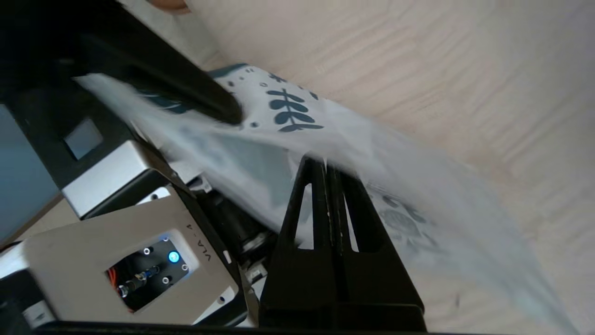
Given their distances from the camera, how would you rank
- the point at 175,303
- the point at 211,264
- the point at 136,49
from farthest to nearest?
the point at 211,264, the point at 175,303, the point at 136,49

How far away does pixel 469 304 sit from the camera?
0.228 m

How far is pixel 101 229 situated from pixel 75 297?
7.8 centimetres

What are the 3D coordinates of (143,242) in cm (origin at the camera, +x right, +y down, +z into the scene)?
(-17.9, 8.6, 34.6)

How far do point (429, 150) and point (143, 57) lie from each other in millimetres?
199

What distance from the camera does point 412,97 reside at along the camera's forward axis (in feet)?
0.776

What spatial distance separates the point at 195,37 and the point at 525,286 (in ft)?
4.079

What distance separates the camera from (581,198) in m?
0.214

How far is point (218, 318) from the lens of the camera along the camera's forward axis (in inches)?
17.73

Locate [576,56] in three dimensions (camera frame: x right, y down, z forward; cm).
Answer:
(20.2, -8.1, 21.6)

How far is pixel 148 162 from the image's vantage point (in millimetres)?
462

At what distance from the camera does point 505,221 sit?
0.224m

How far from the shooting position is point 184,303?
0.339 meters

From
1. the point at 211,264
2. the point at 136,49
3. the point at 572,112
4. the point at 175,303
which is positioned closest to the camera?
the point at 136,49

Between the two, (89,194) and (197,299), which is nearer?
(197,299)

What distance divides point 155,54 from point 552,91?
0.265 metres

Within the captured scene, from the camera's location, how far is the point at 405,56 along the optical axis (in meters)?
0.238

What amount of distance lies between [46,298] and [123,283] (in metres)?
0.272

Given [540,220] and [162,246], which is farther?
[162,246]

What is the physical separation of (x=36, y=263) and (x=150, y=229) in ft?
0.483

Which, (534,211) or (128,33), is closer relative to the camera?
(128,33)

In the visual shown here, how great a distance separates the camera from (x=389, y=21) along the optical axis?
24.0cm

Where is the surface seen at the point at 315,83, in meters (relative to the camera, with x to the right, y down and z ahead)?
(0.014, -0.070, 0.250)
